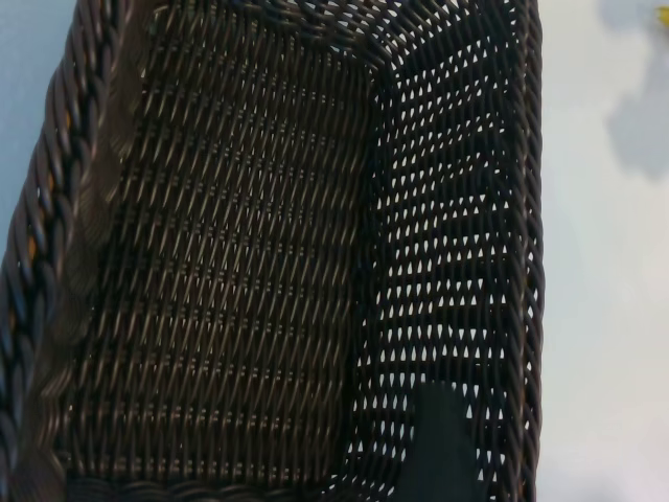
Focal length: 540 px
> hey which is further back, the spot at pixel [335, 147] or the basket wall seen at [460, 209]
the spot at pixel [335, 147]
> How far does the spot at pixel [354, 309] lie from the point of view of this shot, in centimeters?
25.8 centimeters
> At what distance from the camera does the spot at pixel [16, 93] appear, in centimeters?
22.4 centimeters
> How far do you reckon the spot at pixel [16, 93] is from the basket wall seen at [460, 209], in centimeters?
19.0 centimeters
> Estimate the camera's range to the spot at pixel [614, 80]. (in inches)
16.0 inches
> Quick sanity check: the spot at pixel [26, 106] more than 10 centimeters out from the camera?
yes
